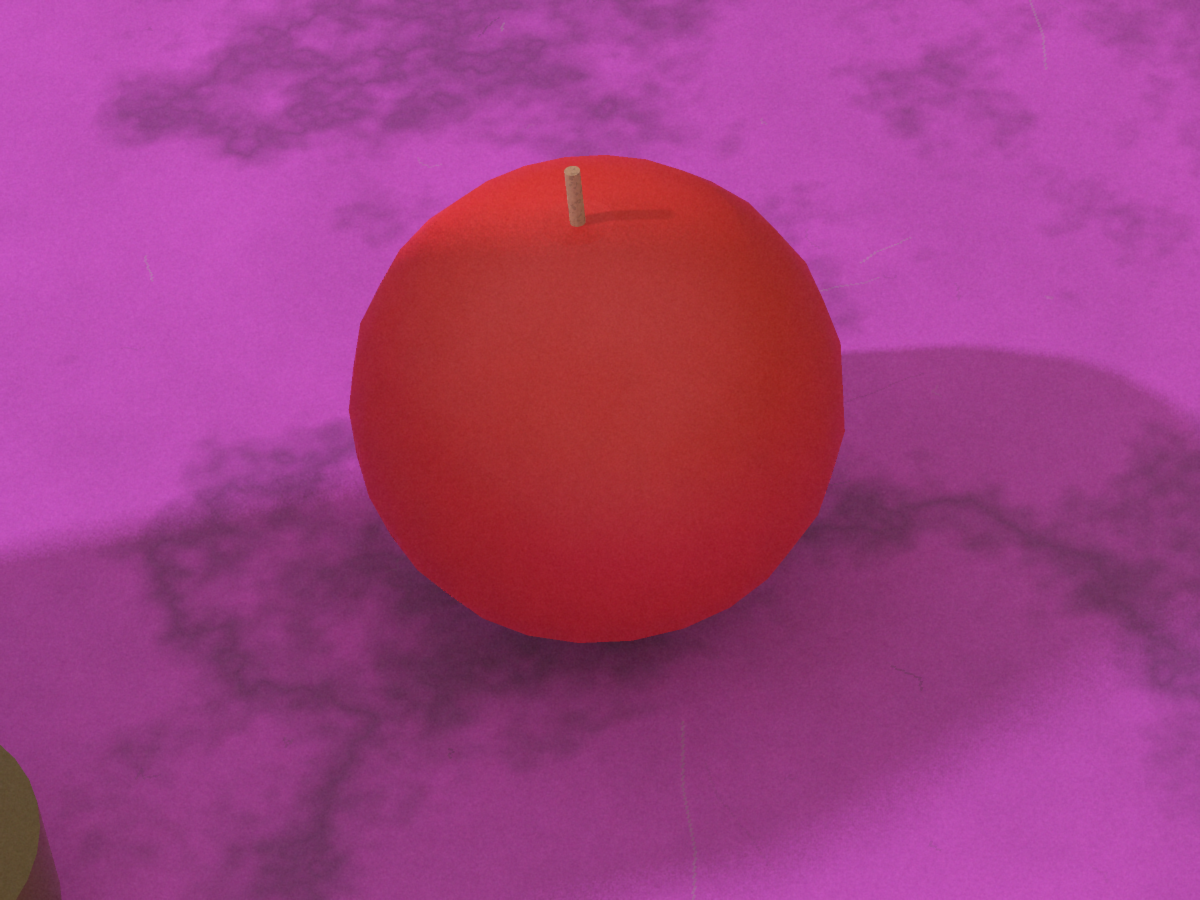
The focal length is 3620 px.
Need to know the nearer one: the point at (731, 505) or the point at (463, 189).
The point at (731, 505).
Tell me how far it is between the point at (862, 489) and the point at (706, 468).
75 millimetres.
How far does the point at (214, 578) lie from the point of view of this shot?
625 millimetres.
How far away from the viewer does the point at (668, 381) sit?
557 millimetres.
